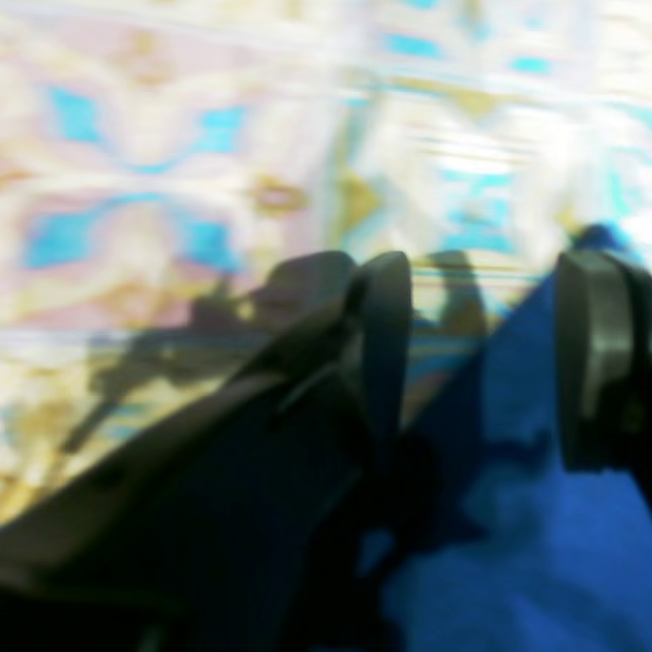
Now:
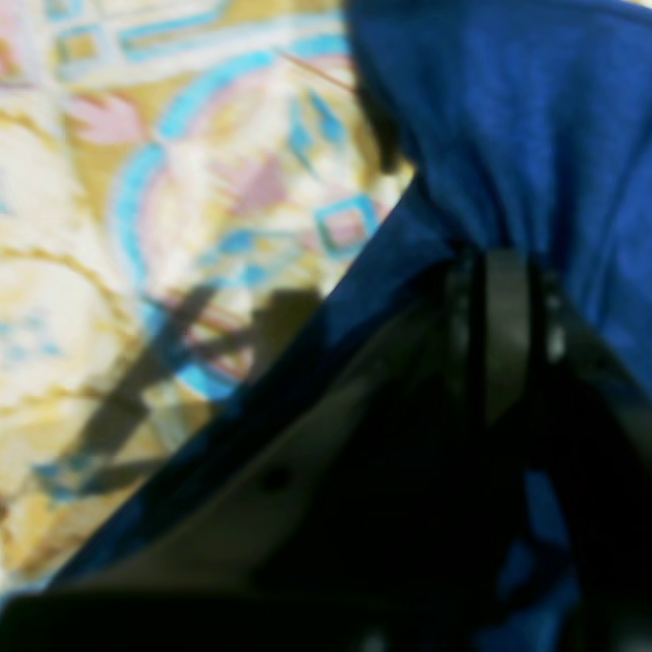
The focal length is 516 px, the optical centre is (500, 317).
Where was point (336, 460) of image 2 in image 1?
on the gripper
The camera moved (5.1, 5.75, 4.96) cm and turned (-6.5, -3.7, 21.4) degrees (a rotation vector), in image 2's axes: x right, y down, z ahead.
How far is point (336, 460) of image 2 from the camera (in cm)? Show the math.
Same point in image 1: it moves with the camera, so can't triangulate
Depth by eye: about 6.6 cm
